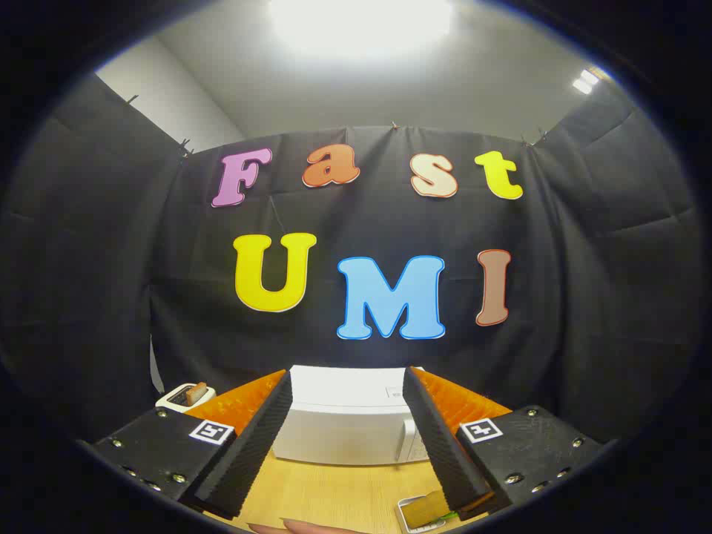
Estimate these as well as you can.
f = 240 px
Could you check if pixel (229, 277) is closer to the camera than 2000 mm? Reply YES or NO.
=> YES
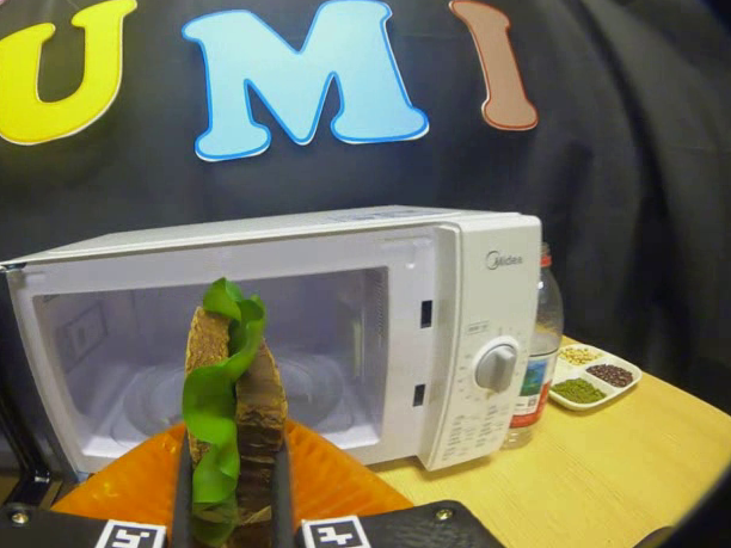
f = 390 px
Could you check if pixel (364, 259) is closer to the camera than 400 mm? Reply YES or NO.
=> YES
